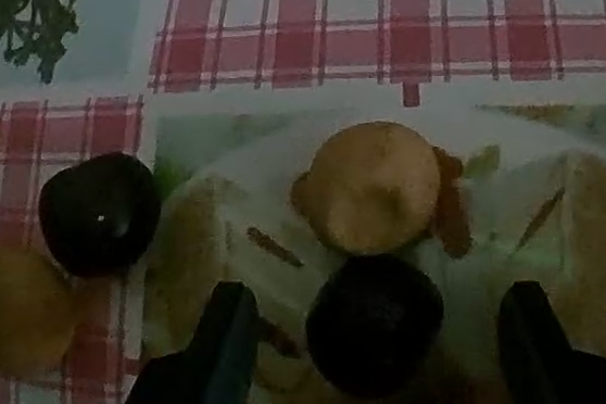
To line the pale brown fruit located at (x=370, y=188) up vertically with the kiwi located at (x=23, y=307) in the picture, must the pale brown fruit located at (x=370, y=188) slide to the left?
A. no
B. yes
B. yes
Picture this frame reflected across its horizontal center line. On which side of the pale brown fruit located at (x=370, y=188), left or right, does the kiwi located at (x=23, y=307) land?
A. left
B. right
A. left
